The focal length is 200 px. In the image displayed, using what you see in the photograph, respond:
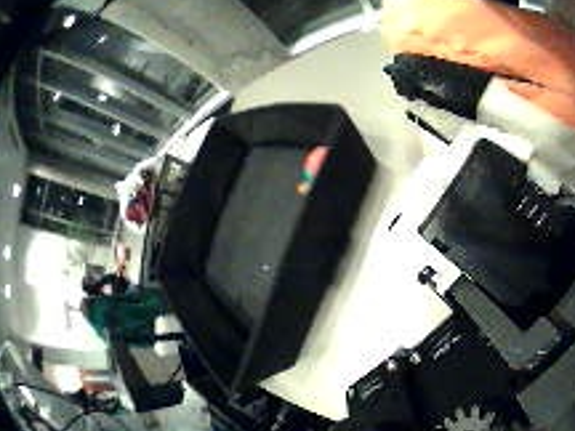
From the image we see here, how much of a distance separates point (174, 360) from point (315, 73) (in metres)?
2.981

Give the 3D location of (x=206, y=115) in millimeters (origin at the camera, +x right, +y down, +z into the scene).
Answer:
(-1088, -1287, 2457)

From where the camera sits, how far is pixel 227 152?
514mm

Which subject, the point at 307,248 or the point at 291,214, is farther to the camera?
the point at 291,214

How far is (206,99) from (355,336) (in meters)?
3.387

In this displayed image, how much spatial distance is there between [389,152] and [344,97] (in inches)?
7.87

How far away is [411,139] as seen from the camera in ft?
0.922

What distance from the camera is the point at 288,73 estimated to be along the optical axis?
599 millimetres

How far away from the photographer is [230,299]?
444 mm

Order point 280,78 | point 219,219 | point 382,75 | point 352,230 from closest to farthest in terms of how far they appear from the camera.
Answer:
point 352,230 → point 382,75 → point 219,219 → point 280,78

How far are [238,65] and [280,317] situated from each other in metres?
1.625

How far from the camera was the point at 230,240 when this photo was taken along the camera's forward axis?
499 mm

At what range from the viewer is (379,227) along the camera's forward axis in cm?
27.9

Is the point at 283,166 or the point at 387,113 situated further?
the point at 283,166

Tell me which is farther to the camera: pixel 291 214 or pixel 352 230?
pixel 291 214

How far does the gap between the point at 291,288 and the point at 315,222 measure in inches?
3.33

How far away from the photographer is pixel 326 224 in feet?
0.808

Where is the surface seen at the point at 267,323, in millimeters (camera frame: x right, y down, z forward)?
(-27, 122, 213)

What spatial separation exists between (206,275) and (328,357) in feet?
1.309

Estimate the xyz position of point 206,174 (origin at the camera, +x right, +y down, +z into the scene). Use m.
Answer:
(-0.203, -0.103, 0.493)

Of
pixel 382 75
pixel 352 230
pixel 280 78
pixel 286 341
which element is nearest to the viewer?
pixel 286 341

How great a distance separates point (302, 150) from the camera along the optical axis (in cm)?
42.1

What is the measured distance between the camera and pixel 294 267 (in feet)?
0.731
